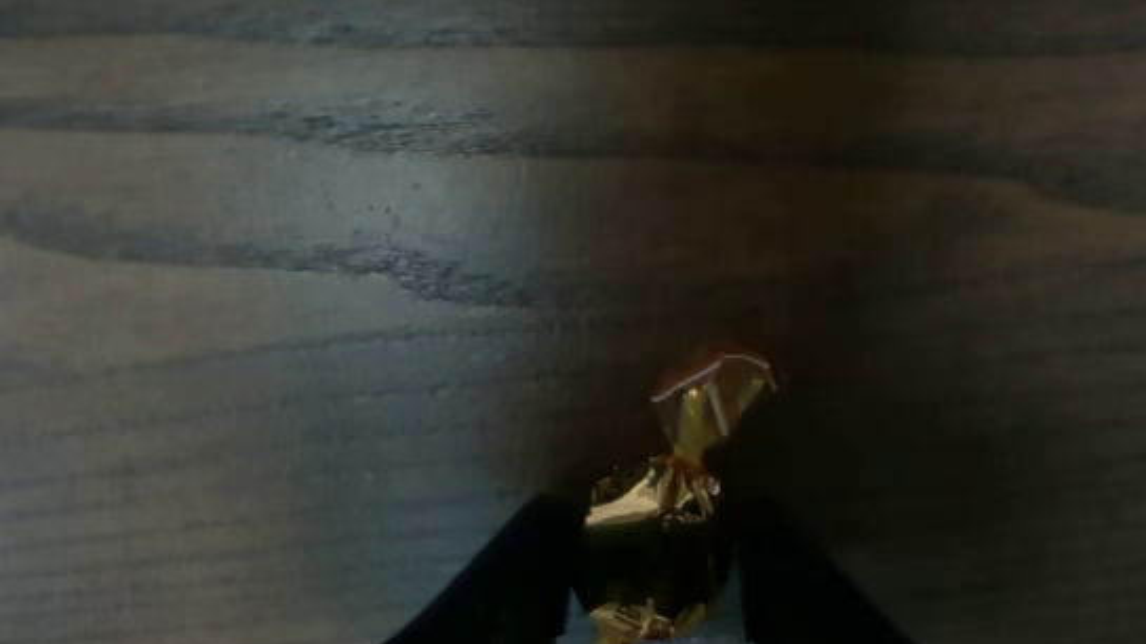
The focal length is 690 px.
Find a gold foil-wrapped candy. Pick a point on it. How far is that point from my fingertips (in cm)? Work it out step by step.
Where the fingertips would meet: pixel (672, 494), depth ~ 9.9 cm
Gold foil-wrapped candy: pixel (658, 541), depth ~ 8.7 cm
Forward = object depth - fingertip depth = 8.7 - 9.9 = -1.2 cm
Right of the fingertips ~ -0.2 cm
Down from the fingertips ~ 0.2 cm
Total distance = sqrt(forward**2 + right**2 + down**2) = sqrt((-1.2)**2 + (-0.2)**2 + 0.2**2) = 1.2 cm
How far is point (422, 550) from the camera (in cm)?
10.2
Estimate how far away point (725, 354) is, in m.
0.094
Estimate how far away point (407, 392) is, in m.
0.098
